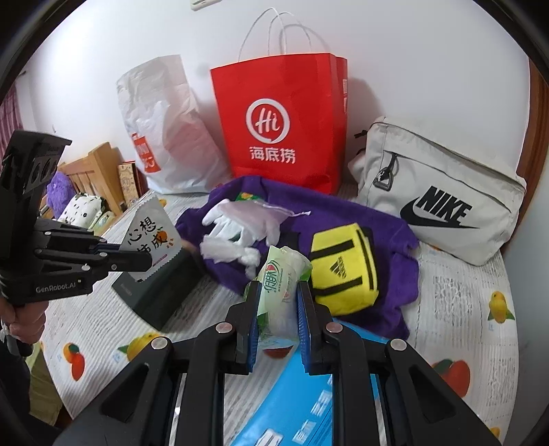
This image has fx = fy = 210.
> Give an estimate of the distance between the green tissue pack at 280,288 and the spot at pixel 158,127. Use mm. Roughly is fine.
roughly 394 mm
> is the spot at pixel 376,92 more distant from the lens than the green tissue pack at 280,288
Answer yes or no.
yes
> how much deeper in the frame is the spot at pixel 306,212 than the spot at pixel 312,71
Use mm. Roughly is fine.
roughly 133 mm
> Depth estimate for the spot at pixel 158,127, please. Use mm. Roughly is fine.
roughly 322 mm
